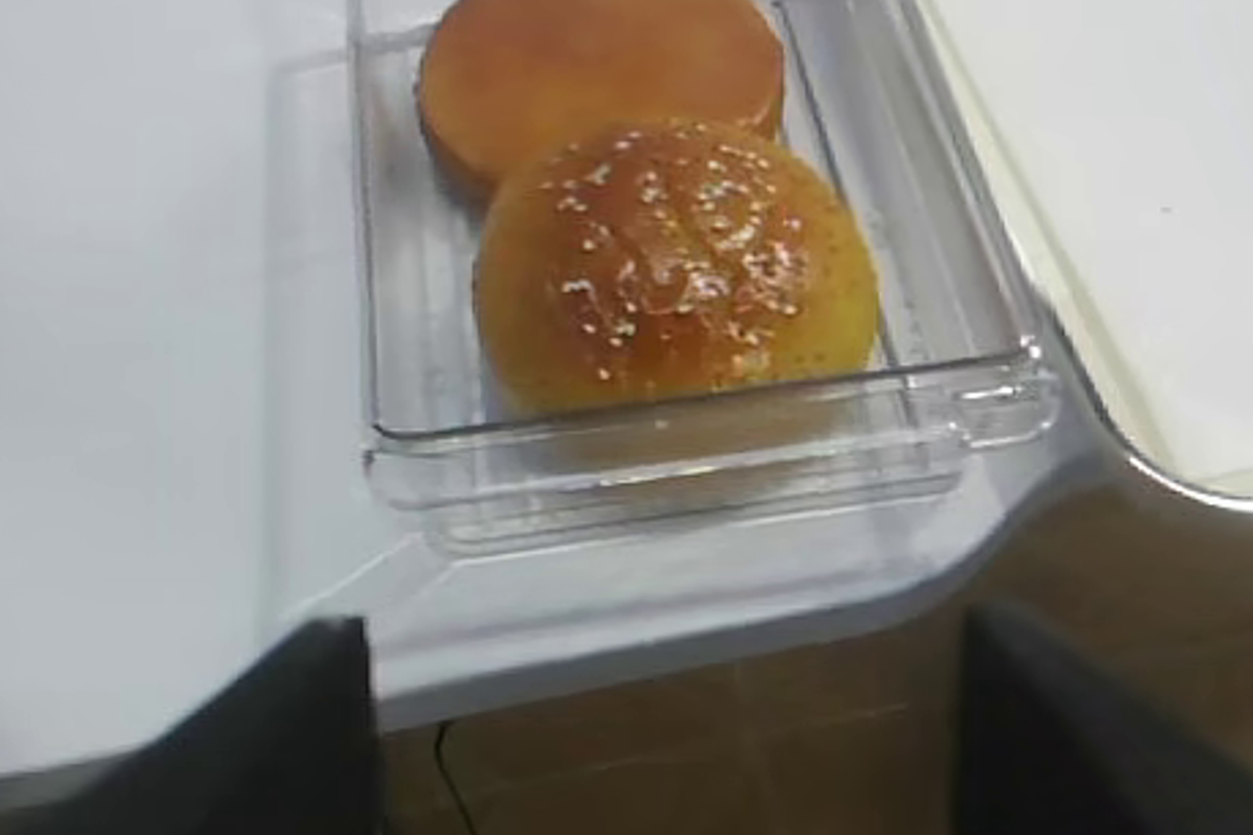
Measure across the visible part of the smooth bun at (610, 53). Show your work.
Actual span ≈ 9.4 cm
Edges: (417, 98), (766, 18)
Span in pixels = √((766 - 417)² + (98 - 18)²) = 358 px
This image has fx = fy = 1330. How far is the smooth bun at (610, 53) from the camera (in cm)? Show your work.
Distance from the camera = focal length · actual span / span in pixels = 1330 · 9.4 / 358 = 34.9 cm
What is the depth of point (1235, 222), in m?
0.336
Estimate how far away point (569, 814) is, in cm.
109.0
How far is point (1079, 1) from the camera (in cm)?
38.1
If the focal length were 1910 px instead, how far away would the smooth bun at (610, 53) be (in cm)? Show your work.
Distance from the camera = focal length · actual span / span in pixels = 1910 · 9.4 / 358 = 50.2 cm
